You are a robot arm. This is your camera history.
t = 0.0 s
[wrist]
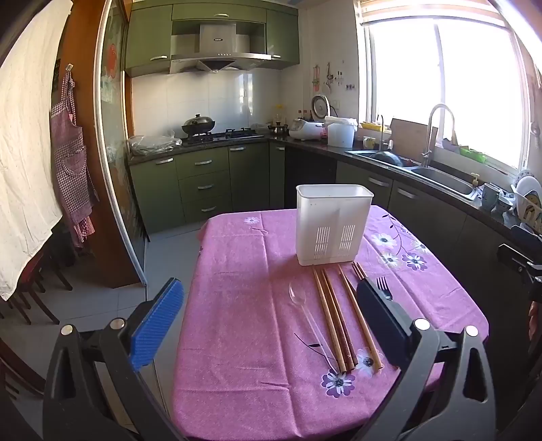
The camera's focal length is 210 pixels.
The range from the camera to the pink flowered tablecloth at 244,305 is 33.9 cm.
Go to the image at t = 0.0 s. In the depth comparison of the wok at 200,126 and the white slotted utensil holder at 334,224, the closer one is the white slotted utensil holder.
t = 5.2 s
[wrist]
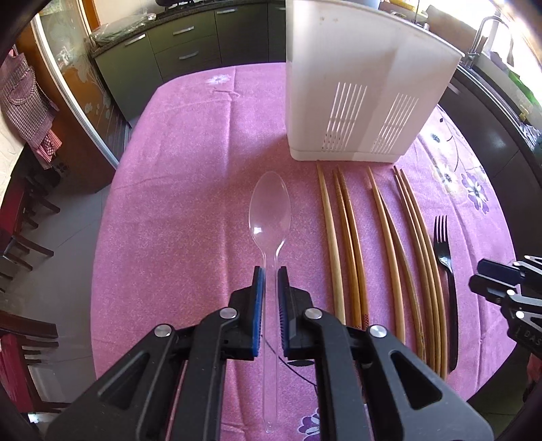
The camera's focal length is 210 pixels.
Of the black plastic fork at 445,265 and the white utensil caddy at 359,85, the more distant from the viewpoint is the black plastic fork.
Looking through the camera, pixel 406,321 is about 13.7 cm away.
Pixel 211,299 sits 15.2 cm from the camera.
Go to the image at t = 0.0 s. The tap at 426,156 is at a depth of 95.1 cm.
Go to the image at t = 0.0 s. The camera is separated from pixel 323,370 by 22.8 cm.
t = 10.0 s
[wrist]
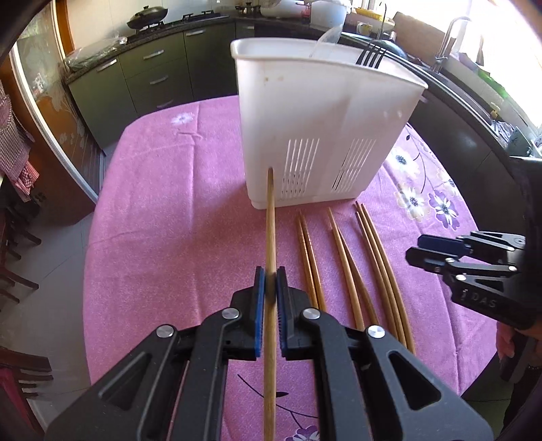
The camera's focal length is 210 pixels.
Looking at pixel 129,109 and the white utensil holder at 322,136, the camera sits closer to the white utensil holder at 322,136.
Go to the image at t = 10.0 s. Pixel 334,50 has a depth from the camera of 12.2 cm.
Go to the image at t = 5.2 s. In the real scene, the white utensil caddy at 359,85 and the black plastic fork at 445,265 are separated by 18.5 cm, point to point.
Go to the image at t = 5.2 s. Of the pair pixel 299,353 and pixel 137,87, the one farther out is pixel 137,87.
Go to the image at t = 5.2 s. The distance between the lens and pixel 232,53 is 120.3 cm.
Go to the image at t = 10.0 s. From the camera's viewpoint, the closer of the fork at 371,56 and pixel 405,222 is the fork at 371,56.
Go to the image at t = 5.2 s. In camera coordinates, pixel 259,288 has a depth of 9.4 cm.
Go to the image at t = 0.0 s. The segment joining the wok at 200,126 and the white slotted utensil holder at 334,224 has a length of 170.1 cm.
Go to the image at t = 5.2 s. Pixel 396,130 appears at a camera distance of 15.6 cm.
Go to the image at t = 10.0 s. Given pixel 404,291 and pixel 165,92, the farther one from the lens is pixel 165,92.
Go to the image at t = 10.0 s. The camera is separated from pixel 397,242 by 20.9 cm.
